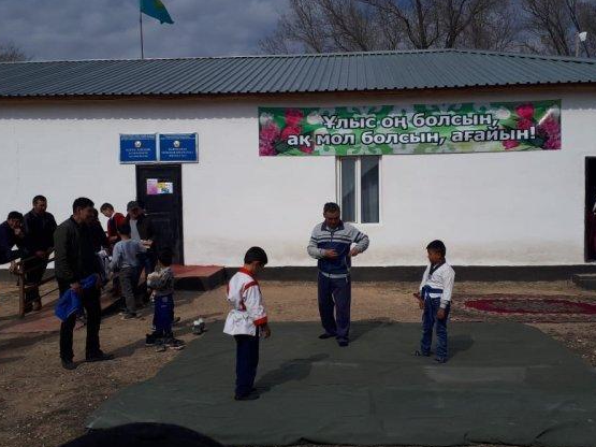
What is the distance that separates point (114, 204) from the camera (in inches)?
498

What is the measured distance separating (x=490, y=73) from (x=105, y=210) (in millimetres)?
8516

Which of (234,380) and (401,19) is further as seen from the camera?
(401,19)

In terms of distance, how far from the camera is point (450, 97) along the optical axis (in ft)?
38.9

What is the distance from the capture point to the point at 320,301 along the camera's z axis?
7.45 meters

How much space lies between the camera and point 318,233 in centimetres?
737

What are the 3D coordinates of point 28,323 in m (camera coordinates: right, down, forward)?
(-3.98, 1.49, 8.88)

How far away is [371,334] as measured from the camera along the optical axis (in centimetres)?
773

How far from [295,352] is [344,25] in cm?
2689

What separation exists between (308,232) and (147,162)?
3.71 m

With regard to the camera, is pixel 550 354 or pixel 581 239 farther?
pixel 581 239

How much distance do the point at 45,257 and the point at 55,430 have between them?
16.9 ft

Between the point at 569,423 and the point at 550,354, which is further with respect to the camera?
the point at 550,354

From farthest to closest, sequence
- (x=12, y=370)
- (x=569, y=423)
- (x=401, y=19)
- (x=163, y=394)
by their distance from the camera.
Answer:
1. (x=401, y=19)
2. (x=12, y=370)
3. (x=163, y=394)
4. (x=569, y=423)

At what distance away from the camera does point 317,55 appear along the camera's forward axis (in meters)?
17.1

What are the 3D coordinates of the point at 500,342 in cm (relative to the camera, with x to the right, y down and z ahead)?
(251, 146, 713)

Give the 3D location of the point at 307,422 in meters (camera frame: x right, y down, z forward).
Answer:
(0.08, 1.63, 4.80)

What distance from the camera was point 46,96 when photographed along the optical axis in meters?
12.5

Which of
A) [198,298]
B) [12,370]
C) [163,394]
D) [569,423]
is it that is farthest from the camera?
[198,298]

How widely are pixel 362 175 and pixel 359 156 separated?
1.37 ft

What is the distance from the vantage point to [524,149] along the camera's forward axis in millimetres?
11719

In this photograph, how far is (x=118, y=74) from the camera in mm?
14692

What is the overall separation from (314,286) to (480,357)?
5575mm
